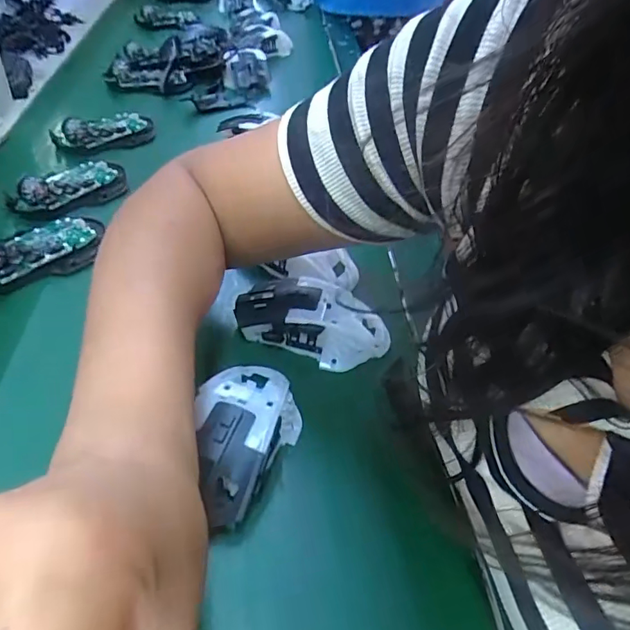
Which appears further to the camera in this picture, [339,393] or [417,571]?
[339,393]

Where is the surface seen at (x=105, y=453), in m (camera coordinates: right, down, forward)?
(-0.069, 0.046, 0.168)

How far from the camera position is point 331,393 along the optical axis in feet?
1.26

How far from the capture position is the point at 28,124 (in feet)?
1.95

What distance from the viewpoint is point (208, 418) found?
295mm

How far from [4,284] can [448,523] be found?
36.5cm

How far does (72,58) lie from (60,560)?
808 mm

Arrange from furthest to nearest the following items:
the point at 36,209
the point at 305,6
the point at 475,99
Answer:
1. the point at 305,6
2. the point at 36,209
3. the point at 475,99

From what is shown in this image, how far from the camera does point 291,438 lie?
12.85 inches

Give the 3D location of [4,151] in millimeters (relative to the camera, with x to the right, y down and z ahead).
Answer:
(-336, -176, 560)

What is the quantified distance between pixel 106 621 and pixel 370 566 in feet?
0.79

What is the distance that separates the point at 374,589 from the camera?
0.31m

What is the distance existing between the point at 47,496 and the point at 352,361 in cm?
27.0

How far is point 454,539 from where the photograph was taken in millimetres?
315

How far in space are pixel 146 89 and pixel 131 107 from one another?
2.70 inches

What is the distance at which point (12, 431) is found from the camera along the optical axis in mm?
358

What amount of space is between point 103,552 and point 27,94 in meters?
0.72

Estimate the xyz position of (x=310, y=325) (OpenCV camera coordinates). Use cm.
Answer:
(-0.3, 0.7, 36.0)

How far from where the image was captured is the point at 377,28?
3.251 feet

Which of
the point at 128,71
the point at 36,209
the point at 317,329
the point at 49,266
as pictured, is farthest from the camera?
the point at 128,71

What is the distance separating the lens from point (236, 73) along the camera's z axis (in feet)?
2.31

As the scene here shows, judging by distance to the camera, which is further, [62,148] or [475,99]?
[62,148]

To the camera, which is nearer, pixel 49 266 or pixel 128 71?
pixel 49 266
